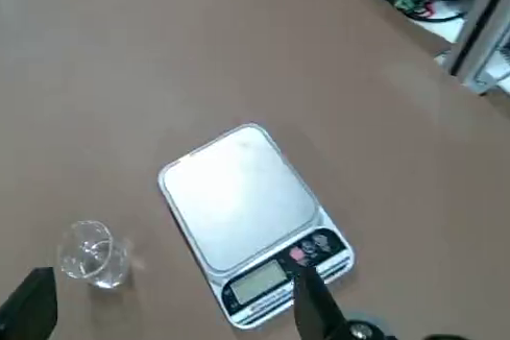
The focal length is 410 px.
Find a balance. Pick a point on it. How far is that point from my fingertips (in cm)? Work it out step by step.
Where the fingertips would meet: pixel (178, 268), depth ≈ 15.6 cm
Balance: pixel (253, 223), depth ≈ 43.4 cm
Ahead = object depth − fingertip depth = 43.4 − 15.6 = 27.8 cm
Right of the fingertips ≈ 6.6 cm
Down from the fingertips ≈ 5.0 cm
Distance = √(ahead² + right² + down²) = √(27.8² + 6.6² + 5.0²) = 29.0 cm
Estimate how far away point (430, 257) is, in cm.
42.4
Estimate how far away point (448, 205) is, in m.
0.450
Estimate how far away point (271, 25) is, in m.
0.639
